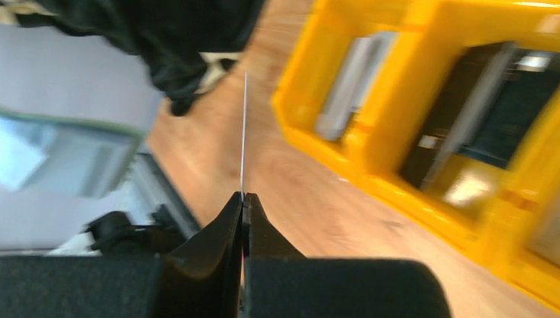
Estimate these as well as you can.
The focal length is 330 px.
### What's the range from the camera to pixel (417, 143)? Use a full sentence.
Pixel (417, 143) appears at a camera distance of 12.2 inches.

### How far does pixel (183, 133) lie from the point of view of this shot? Use a full sentence.
The camera sees pixel (183, 133) at a depth of 25.4 inches.

### Of pixel (533, 261) and pixel (115, 304), which one is farther from the camera? Use a full sentence.
Between pixel (115, 304) and pixel (533, 261), the greater distance from the camera belongs to pixel (533, 261).

